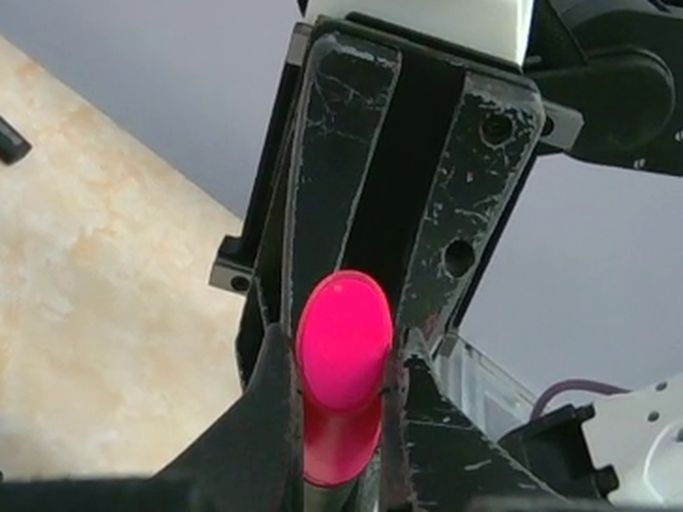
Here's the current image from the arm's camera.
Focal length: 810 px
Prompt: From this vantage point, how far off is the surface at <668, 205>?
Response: 68.8 centimeters

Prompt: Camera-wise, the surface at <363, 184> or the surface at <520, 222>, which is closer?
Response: the surface at <363, 184>

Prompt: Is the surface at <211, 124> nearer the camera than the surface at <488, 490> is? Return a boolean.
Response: false

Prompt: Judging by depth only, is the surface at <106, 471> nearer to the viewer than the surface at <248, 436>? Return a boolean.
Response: false

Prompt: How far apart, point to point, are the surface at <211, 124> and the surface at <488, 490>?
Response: 64.6 centimeters

